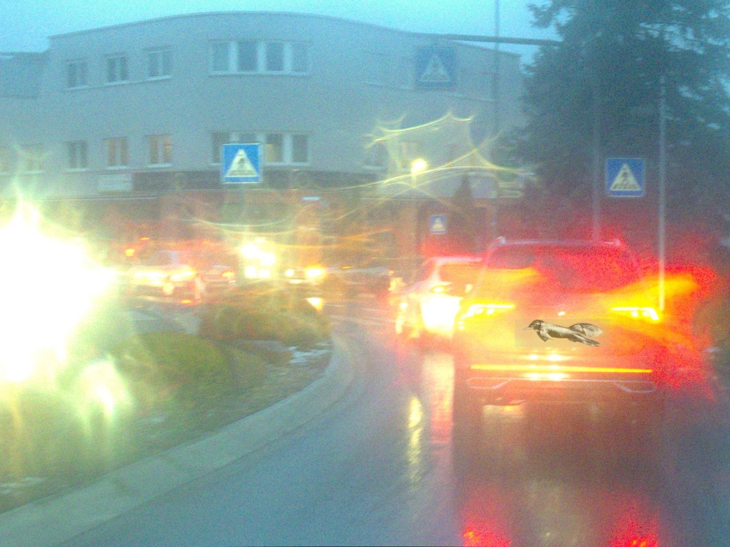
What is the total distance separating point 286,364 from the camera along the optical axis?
688 inches

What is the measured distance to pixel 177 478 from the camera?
10.0 meters

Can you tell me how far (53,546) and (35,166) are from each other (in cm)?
6472

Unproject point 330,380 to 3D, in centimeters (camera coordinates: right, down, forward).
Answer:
(-37, 111, 1641)

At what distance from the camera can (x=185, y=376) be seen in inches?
511

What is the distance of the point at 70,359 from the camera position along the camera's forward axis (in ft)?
38.6

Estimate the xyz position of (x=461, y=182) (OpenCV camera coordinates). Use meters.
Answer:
(4.30, -4.05, 69.58)

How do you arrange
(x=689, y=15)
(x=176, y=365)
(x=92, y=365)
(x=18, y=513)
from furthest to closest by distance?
1. (x=689, y=15)
2. (x=176, y=365)
3. (x=92, y=365)
4. (x=18, y=513)

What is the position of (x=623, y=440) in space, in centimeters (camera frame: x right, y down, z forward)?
(203, 130, 1230)

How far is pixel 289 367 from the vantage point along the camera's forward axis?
17.5 m

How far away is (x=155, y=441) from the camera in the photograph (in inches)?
425

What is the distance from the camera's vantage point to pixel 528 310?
12490 mm

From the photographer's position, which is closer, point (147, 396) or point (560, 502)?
point (147, 396)

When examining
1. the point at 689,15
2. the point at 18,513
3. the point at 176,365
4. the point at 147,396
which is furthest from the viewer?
the point at 689,15

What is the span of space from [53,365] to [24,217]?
6086 centimetres

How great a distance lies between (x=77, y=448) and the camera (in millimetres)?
9373

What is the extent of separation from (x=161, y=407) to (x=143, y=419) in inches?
9.8

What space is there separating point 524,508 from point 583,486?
1.63ft

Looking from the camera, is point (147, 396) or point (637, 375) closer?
point (147, 396)

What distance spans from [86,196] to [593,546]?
5726 centimetres

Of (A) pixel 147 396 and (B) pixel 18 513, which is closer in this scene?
(B) pixel 18 513

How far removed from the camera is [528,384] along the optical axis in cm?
1242

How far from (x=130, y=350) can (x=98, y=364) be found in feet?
5.21
